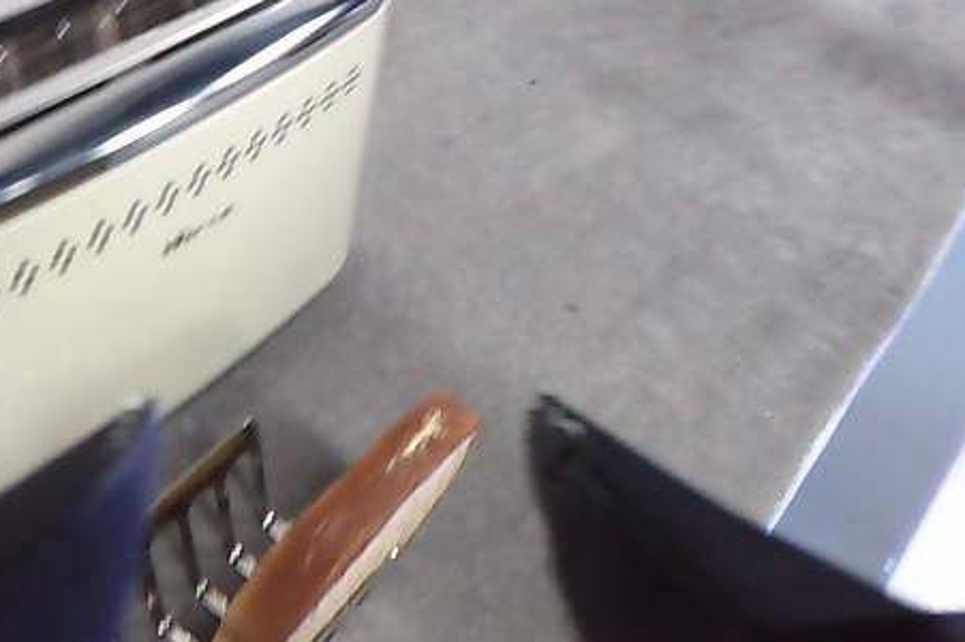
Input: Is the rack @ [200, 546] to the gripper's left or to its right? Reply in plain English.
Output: That's left.
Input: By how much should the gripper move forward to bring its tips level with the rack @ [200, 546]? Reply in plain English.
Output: Around 8.1 in to go.
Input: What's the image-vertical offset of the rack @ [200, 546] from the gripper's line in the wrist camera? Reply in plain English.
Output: A correction of 7.1 in down.
